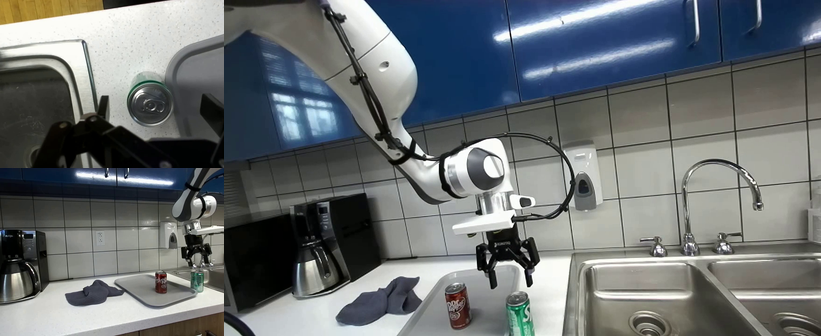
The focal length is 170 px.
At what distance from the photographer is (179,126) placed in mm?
283

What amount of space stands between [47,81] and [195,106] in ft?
1.181

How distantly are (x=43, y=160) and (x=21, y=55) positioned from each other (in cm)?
28.6

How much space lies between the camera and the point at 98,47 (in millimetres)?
296

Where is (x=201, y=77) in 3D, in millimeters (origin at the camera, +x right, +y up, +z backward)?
(150, 10, -277)

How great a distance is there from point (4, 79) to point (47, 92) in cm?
12.0

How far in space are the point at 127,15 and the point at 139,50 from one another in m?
0.059

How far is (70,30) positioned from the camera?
29.9cm

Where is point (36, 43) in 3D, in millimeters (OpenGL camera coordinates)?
(-135, 72, -313)

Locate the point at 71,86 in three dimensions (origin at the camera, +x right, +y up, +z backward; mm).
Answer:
(-74, -4, -319)

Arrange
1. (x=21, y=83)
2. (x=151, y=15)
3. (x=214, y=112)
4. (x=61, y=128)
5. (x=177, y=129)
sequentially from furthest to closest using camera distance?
(x=21, y=83)
(x=177, y=129)
(x=151, y=15)
(x=214, y=112)
(x=61, y=128)

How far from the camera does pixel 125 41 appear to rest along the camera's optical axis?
0.943ft

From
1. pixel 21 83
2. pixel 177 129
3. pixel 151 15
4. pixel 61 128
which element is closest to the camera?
pixel 61 128

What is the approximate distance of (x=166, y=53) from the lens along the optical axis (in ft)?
0.920

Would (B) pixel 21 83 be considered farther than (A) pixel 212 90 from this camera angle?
Yes

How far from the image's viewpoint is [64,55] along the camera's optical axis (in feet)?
1.003

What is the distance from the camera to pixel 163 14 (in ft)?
0.885

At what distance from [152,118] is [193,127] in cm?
13.9

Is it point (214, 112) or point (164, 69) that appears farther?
point (164, 69)

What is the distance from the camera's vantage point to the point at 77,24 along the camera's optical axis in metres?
0.295

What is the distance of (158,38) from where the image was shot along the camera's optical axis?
0.912ft

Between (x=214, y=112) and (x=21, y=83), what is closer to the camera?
(x=214, y=112)

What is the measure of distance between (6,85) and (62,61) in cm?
26.5
